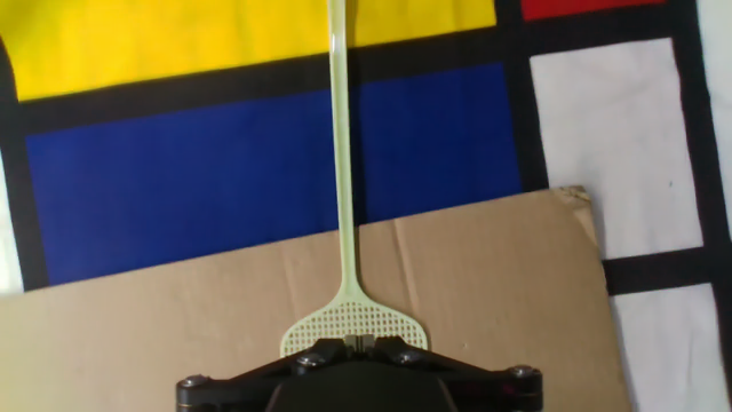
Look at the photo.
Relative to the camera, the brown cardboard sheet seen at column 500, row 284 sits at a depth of 37.4 centimeters.
